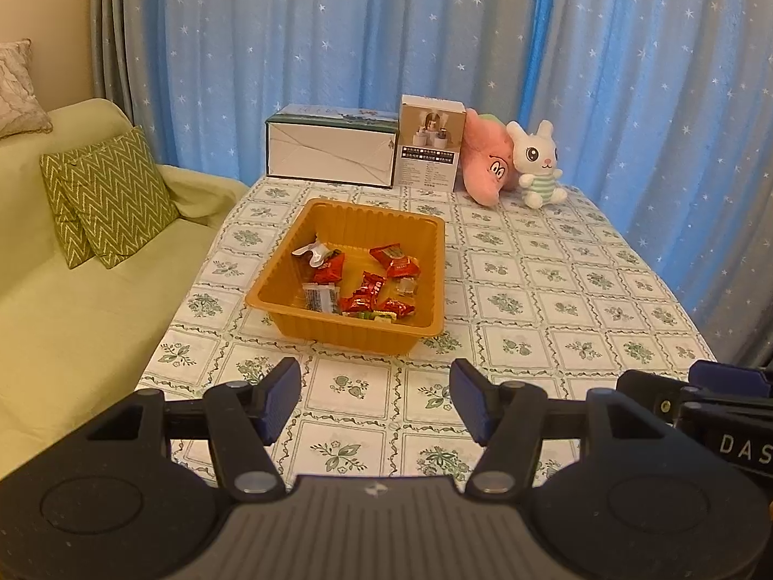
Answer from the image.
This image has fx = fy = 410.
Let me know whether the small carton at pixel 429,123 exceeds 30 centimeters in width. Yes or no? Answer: no
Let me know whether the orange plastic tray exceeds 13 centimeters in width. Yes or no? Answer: yes
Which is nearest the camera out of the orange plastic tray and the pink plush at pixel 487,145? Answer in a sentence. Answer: The orange plastic tray is closer.
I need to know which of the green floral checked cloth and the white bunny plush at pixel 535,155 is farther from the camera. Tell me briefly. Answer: The white bunny plush, by depth.
